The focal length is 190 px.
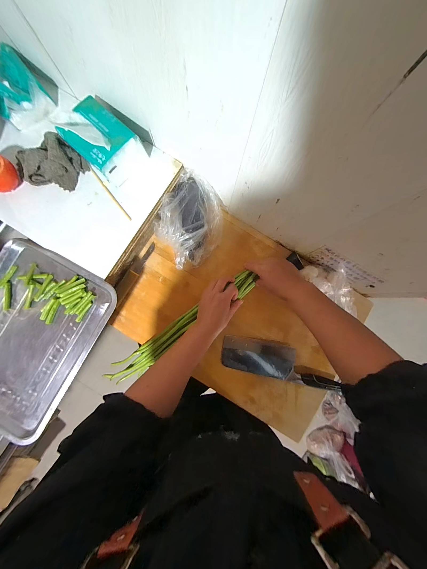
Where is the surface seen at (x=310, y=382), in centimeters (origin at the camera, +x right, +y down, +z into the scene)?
(22.3, 22.6, 44.6)

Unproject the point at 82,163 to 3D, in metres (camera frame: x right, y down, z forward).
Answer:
(-0.265, -0.246, 0.393)

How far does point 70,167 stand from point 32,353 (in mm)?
384

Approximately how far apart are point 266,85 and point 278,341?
449 mm

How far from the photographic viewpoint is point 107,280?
39.8cm

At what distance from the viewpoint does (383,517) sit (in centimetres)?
19.8

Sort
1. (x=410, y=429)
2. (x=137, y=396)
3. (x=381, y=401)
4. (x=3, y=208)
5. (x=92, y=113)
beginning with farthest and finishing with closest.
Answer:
(x=3, y=208) > (x=92, y=113) > (x=137, y=396) > (x=381, y=401) > (x=410, y=429)

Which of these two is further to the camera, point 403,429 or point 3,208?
point 3,208

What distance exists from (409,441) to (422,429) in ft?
0.061

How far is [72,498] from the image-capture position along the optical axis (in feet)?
0.636

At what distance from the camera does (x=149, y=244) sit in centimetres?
48.0

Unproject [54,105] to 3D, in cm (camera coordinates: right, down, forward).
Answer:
(-33.0, -37.3, 40.3)

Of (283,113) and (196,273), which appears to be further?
(196,273)

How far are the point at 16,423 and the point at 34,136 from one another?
1.955 ft

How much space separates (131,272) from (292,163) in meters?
0.390

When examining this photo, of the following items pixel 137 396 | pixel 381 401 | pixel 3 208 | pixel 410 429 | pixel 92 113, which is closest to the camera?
pixel 410 429

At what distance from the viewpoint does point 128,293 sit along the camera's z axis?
46.7 centimetres

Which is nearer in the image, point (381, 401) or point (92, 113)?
point (381, 401)

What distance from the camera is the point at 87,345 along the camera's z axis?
38.3cm

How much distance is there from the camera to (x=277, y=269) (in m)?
0.379

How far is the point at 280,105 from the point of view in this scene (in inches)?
8.02

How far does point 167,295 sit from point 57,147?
1.157 feet

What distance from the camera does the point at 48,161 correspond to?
368mm
